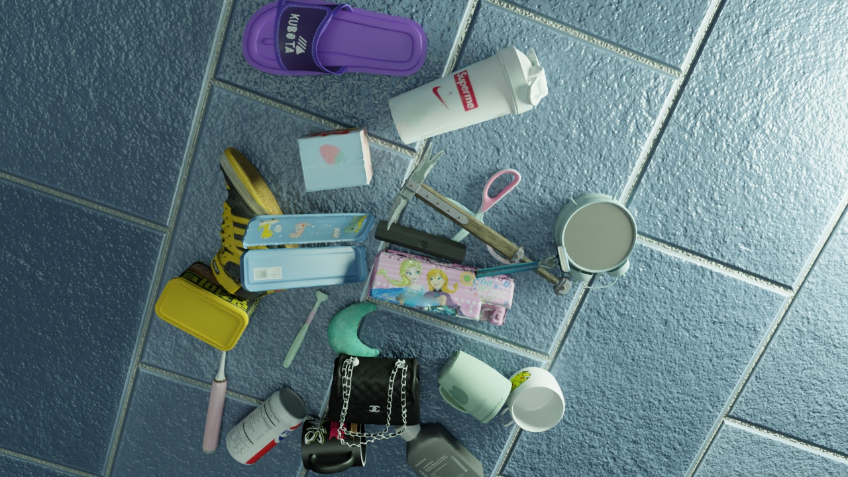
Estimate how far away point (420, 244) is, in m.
0.964
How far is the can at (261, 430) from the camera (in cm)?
103.7
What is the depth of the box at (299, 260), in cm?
91.2
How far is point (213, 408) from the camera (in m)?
1.032
